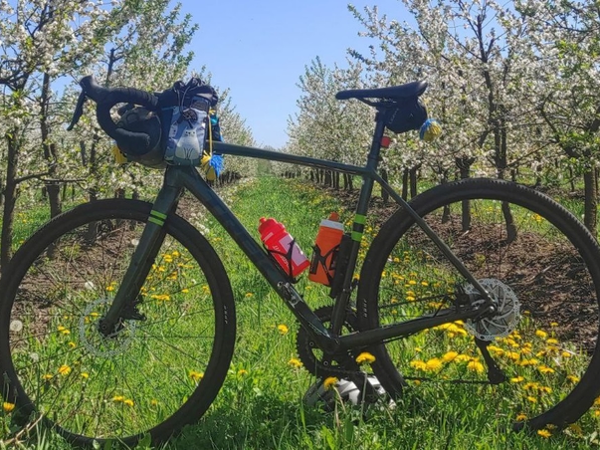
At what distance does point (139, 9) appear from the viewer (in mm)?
7991

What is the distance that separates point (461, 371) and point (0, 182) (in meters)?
11.5

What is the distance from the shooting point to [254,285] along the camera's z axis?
5.01m

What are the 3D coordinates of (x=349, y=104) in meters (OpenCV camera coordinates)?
(1.67, -4.05, 18.02)

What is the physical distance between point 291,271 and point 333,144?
17664 mm

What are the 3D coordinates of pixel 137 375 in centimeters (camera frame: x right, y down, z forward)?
(-87, 81, 287)

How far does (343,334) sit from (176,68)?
30.4 ft

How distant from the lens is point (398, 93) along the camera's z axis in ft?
7.93

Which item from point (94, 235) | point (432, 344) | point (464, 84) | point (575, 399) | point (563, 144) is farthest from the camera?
point (464, 84)

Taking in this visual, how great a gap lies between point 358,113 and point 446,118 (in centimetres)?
951

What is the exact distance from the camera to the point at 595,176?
5917 mm

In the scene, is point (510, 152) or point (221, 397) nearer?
point (221, 397)

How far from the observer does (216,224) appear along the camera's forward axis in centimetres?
844

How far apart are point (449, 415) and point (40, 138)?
6.80 meters

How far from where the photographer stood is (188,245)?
96.3 inches

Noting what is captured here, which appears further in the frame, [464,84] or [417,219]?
[464,84]

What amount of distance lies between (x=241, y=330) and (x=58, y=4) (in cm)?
364

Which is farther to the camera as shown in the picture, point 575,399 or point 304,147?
point 304,147

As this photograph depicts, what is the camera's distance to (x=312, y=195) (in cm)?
2002

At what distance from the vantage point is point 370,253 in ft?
8.30

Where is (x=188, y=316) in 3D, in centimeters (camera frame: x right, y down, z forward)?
(-76, 62, 366)

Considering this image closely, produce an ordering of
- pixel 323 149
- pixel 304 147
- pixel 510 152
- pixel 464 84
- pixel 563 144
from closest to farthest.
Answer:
pixel 563 144 → pixel 464 84 → pixel 510 152 → pixel 323 149 → pixel 304 147

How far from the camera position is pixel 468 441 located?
2107 mm
